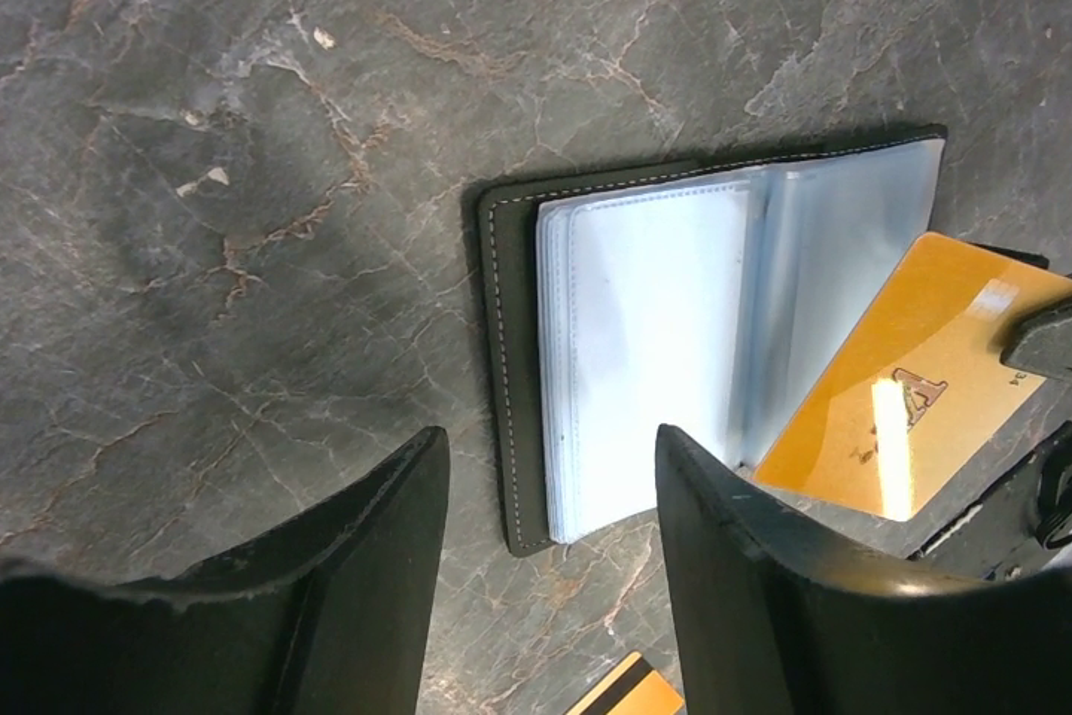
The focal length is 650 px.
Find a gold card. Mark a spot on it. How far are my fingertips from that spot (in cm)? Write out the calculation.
Where the fingertips would meet: pixel (549, 440), depth: about 14.9 cm
Gold card: pixel (913, 395), depth: about 16.7 cm
Forward = object depth - fingertip depth = 16.7 - 14.9 = 1.8 cm
Right of the fingertips: about 9.5 cm
Down from the fingertips: about -0.9 cm
Straight-line distance = sqrt(forward^2 + right^2 + down^2) = sqrt(1.8^2 + 9.5^2 + (-0.9)^2) = 9.7 cm
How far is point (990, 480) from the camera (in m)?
0.327
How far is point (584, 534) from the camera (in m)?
0.185
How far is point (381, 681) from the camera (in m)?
0.090
